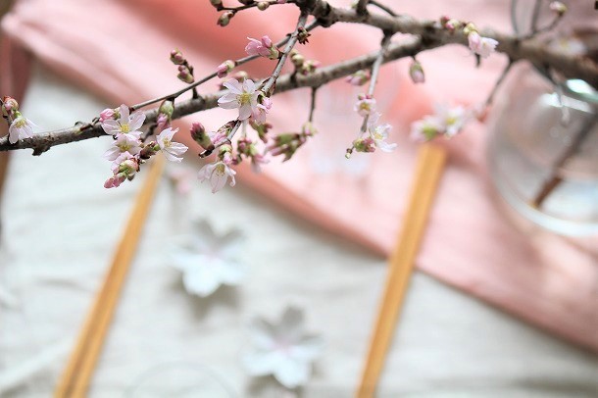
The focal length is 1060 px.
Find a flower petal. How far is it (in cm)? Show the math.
Pixel: (292, 373)
Opposite edges: (274, 373), (310, 373)
Size in the image = 310 - 274 = 36 px
Real size: about 2.7 cm
Depth = focal length * real size / size in the image = 1060 * 2.7 / 36 = 79.5 cm
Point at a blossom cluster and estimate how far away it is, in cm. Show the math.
Pixel: (134, 143)
Opposite edges: (104, 153), (177, 130)
Size in the image = sqrt((177 - 104)^2 + (153 - 130)^2) = 77 px
Real size: about 3.8 cm
Depth = focal length * real size / size in the image = 1060 * 3.8 / 77 = 52.3 cm
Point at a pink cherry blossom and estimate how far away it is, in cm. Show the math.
Pixel: (124, 123)
Opposite edges: (102, 127), (144, 119)
Size in the image = sqrt((144 - 102)^2 + (127 - 119)^2) = 43 px
Real size: about 2.1 cm
Depth = focal length * real size / size in the image = 1060 * 2.1 / 43 = 51.8 cm
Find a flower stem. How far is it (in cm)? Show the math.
Pixel: (563, 162)
Opposite edges: (534, 207), (595, 115)
Size in the image = sqrt((595 - 534)^2 + (207 - 115)^2) = 110 px
Real size: about 8.5 cm
Depth = focal length * real size / size in the image = 1060 * 8.5 / 110 = 81.9 cm
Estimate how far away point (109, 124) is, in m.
0.52
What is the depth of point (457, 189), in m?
0.85
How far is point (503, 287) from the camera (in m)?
0.82
